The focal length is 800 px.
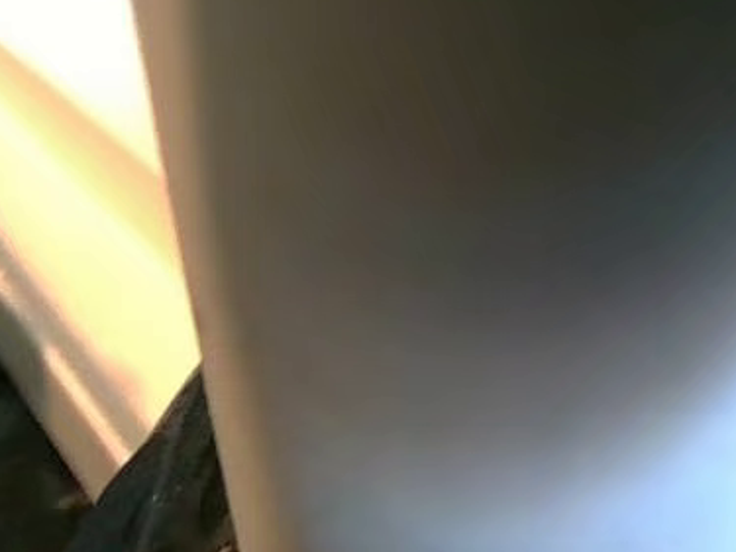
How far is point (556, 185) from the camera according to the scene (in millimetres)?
49

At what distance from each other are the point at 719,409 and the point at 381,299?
2.5cm

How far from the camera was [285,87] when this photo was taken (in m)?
0.05

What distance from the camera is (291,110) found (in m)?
0.05

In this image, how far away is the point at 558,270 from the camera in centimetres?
5.1

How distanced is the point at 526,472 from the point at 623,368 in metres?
0.01

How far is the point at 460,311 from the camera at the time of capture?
0.177ft

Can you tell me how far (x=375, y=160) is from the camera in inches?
2.02

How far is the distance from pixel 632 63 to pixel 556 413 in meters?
0.03

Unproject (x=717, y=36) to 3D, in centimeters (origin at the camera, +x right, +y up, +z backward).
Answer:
(2.0, 1.4, -4.4)

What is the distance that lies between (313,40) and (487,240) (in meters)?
0.02

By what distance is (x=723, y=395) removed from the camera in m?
0.06

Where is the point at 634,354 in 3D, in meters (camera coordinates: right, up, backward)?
(0.018, -0.005, -0.053)

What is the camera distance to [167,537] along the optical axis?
6.2cm

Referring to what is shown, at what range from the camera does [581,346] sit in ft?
0.17

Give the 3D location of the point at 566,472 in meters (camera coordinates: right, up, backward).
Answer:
(0.014, -0.014, -0.058)
